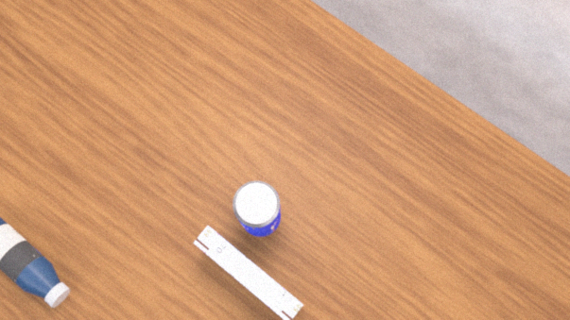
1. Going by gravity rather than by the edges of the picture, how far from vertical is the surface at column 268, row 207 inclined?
around 90 degrees
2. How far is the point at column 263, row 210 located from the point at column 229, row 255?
around 7.0cm
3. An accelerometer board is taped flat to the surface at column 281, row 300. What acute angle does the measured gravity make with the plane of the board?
around 90 degrees
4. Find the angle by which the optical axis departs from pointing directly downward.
around 12 degrees
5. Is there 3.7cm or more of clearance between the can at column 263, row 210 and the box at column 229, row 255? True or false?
false
